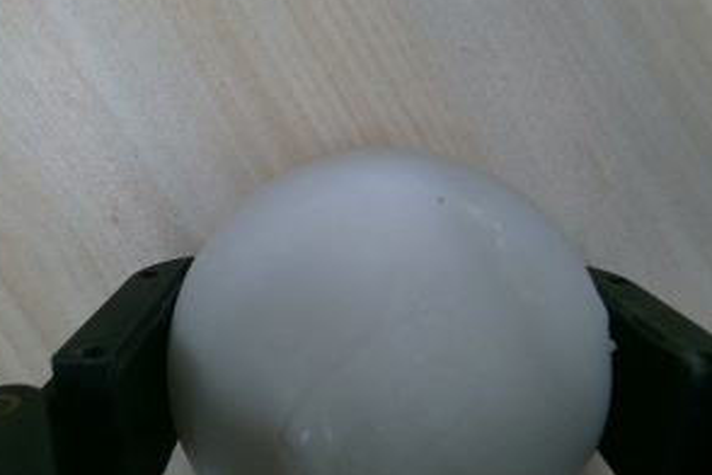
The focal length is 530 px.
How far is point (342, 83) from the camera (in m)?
0.100
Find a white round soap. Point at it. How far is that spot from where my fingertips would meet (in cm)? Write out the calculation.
Where the fingertips would meet: pixel (362, 292), depth ~ 11.2 cm
White round soap: pixel (391, 342), depth ~ 6.7 cm
Ahead = object depth - fingertip depth = 6.7 - 11.2 = -4.5 cm
Right of the fingertips ~ 0.0 cm
Down from the fingertips ~ 0.3 cm
Straight-line distance = sqrt(ahead**2 + right**2 + down**2) = sqrt((-4.5)**2 + 0.0**2 + 0.3**2) = 4.5 cm
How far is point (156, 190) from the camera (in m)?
0.104
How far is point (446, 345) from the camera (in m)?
0.066
